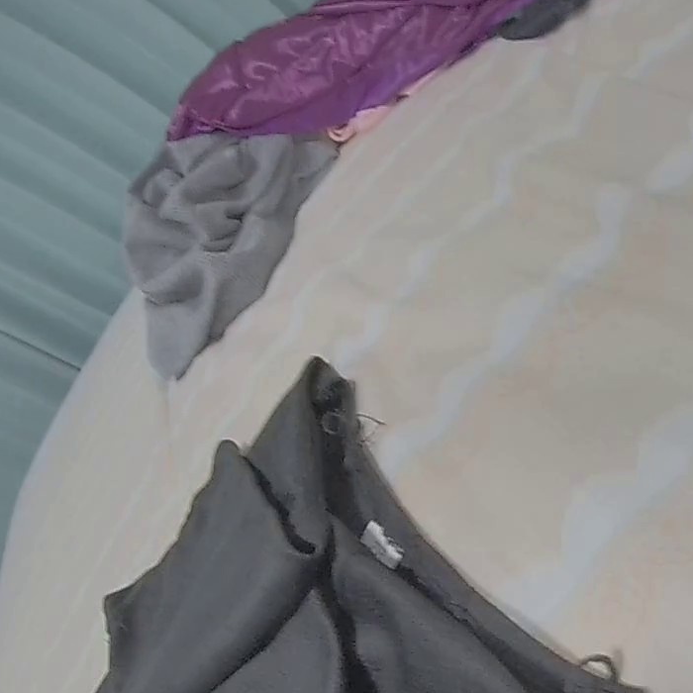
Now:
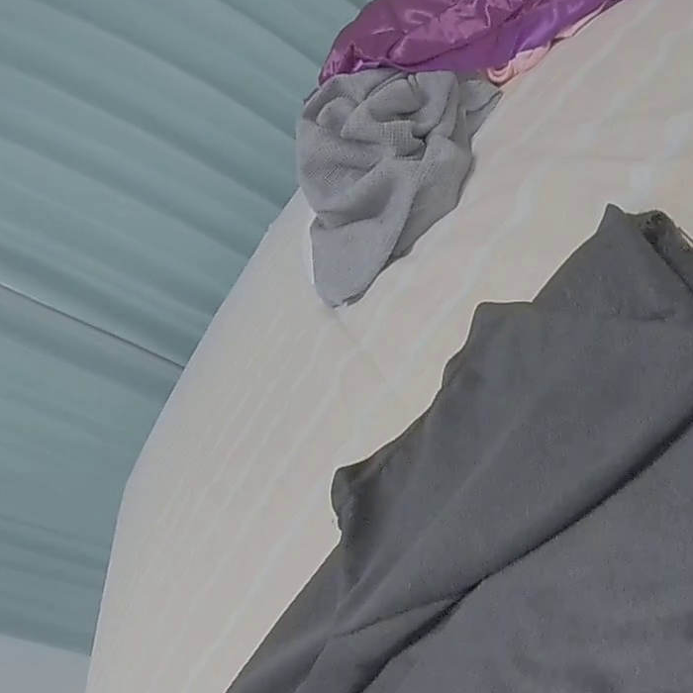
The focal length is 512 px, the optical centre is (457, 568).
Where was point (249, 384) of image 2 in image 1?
[108, 432]
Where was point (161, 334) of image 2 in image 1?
[62, 335]
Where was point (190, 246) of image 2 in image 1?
[98, 248]
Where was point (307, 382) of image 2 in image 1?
[135, 457]
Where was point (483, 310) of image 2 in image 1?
[222, 448]
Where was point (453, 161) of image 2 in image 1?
[263, 248]
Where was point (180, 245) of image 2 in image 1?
[88, 246]
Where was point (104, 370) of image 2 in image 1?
[7, 370]
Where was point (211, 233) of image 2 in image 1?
[119, 236]
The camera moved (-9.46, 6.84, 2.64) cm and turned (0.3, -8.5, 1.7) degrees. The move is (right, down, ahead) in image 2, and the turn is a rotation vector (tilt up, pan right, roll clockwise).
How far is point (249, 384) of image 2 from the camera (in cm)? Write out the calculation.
Same point in image 1: (108, 432)
Lens distortion: too large to triangulate
Depth by eye: about 55.9 cm
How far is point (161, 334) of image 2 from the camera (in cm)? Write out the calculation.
Same point in image 1: (62, 335)
Lens distortion: too large to triangulate
Depth by eye: about 143.6 cm
